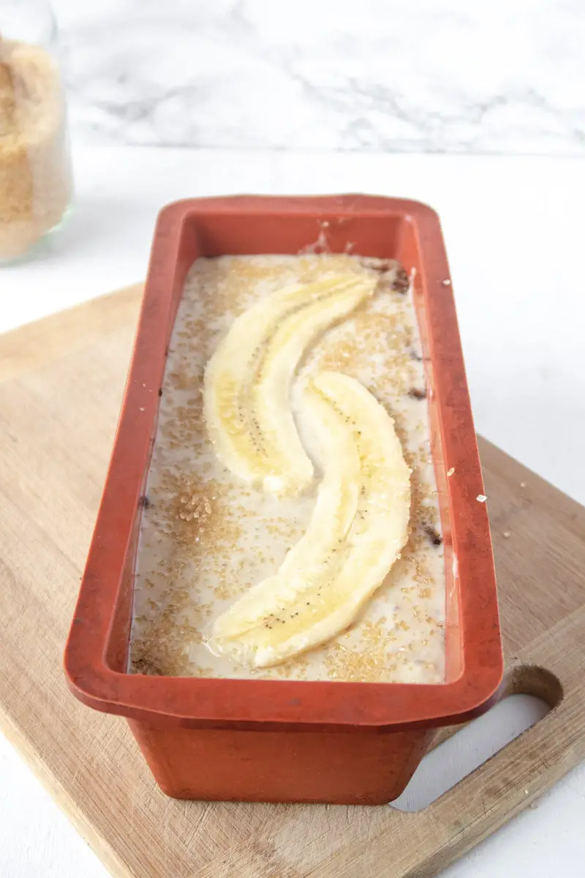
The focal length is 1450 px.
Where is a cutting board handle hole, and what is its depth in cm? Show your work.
Pixel: (471, 747)
Edges: (392, 807), (557, 680)
Size in the image = sqrt((557 - 392)**2 + (807 - 680)**2) = 208 px
Physical size ~ 7.7 cm
Distance from the camera = focal length * physical size / size in the image = 1450 * 7.7 / 208 = 53.7 cm
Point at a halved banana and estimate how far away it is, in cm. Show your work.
Pixel: (329, 541)
Edges: (279, 662), (382, 407)
Size in the image = sqrt((382 - 279)**2 + (662 - 407)**2) = 275 px
Physical size ~ 9.8 cm
Distance from the camera = focal length * physical size / size in the image = 1450 * 9.8 / 275 = 51.7 cm
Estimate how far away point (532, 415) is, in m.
0.689
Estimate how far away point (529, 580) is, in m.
0.573
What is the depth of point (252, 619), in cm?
48.9
